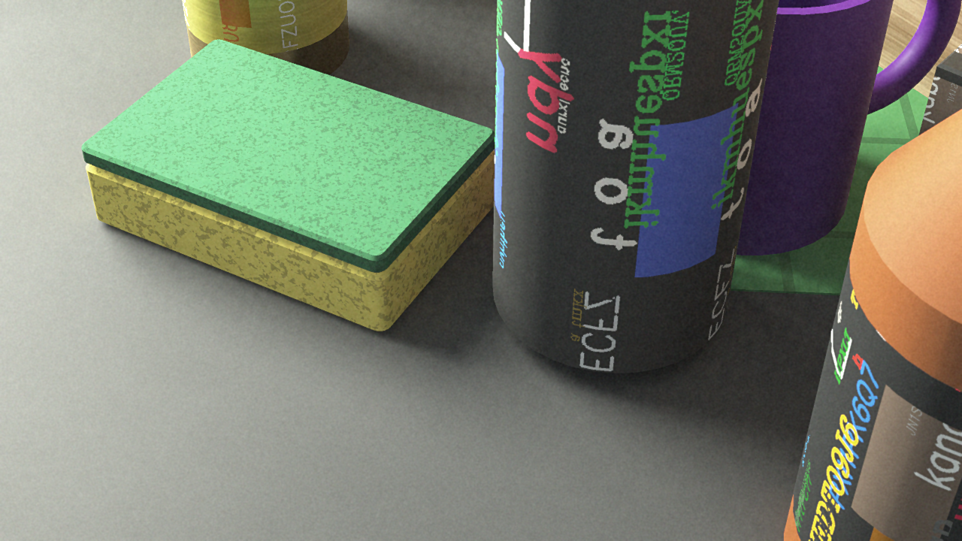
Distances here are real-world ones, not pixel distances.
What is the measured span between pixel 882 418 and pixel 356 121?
19.1 cm

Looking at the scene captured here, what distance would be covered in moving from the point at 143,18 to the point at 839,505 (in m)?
0.313

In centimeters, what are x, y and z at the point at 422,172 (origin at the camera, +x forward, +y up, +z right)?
(38.9, 2.7, -1.6)

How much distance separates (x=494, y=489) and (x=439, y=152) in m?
0.102

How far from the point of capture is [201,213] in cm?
38.8

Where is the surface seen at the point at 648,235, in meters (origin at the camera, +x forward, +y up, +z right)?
(0.332, 0.008, 0.039)

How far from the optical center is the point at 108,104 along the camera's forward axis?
460 mm

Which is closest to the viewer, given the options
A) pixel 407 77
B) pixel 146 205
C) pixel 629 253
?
pixel 629 253

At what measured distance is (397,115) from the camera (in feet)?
1.342

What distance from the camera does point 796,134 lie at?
1.241 feet

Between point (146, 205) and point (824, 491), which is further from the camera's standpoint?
point (146, 205)

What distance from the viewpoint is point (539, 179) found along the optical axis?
33.2 cm

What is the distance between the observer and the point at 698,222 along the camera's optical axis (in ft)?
1.099

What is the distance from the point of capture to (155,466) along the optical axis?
34.8 cm

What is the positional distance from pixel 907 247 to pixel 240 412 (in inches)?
7.07

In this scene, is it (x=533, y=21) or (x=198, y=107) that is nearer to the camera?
(x=533, y=21)

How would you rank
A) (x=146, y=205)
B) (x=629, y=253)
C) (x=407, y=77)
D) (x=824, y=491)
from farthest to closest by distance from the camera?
(x=407, y=77), (x=146, y=205), (x=629, y=253), (x=824, y=491)

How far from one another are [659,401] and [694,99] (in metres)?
0.090

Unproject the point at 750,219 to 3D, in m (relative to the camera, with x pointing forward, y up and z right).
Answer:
(0.397, 0.014, 0.075)

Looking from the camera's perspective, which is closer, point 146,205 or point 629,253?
point 629,253

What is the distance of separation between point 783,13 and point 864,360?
11.7 cm

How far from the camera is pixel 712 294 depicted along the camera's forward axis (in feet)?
1.174

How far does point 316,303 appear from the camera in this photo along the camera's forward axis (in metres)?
0.386
